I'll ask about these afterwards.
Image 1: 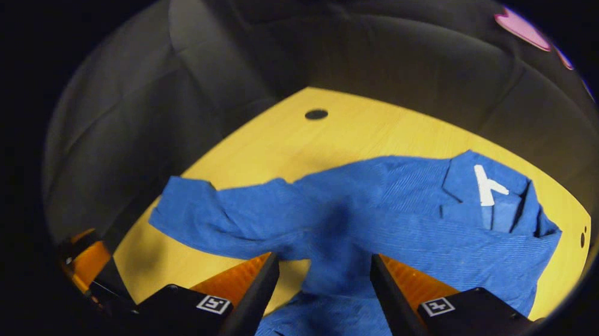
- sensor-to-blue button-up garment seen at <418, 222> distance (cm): 20.2
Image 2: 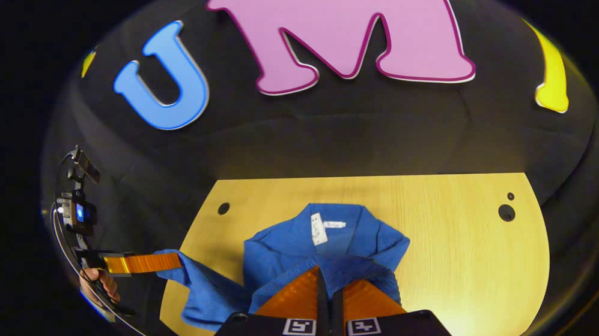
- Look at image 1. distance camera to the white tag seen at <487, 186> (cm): 20.3
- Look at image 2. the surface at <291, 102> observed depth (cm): 35.4
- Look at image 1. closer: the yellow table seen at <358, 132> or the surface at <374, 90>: yellow table seen at <358, 132>
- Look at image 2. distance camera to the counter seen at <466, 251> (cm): 25.1
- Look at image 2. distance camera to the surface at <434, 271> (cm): 25.9
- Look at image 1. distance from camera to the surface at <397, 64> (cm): 31.8
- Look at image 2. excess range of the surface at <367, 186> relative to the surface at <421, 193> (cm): 8.5
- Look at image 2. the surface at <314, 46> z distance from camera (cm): 23.9
